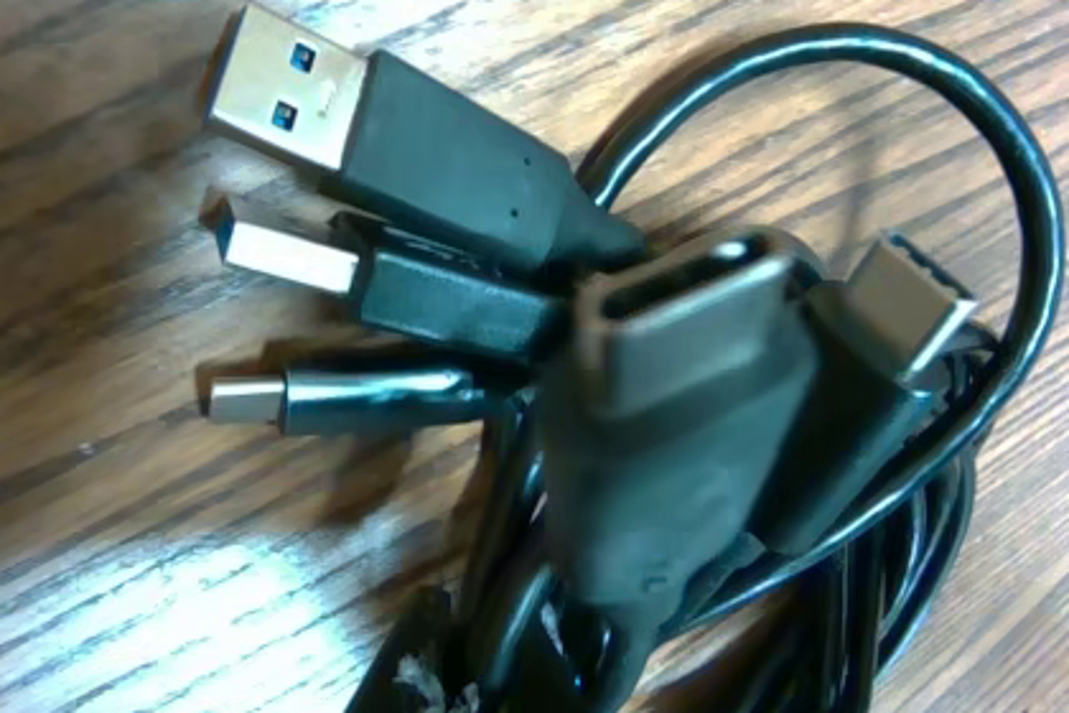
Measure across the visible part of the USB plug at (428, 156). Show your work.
Physical size ≈ 1.4 cm
Opposite edges: (395, 223), (459, 95)
Apparent size = sqrt((459 - 395)^2 + (223 - 95)^2) = 143 px
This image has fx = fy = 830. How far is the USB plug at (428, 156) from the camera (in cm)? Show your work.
Distance from the camera = focal length * physical size / apparent size = 830 * 1.4 / 143 = 8.1 cm
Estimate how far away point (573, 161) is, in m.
0.102
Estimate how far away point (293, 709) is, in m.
0.112
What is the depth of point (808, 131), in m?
0.118
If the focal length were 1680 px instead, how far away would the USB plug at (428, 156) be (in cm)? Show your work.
Distance from the camera = focal length * physical size / apparent size = 1680 * 1.4 / 143 = 16.4 cm
